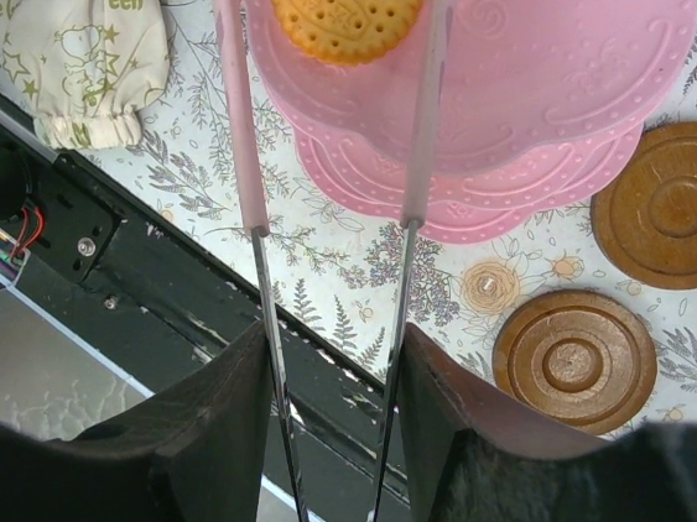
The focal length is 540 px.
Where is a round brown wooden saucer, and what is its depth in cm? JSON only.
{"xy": [684, 214], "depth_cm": 35.0}
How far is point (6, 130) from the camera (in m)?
0.427
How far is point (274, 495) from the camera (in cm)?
44.5
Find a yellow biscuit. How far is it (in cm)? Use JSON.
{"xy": [348, 6], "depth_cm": 16.5}
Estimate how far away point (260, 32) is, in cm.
17.2
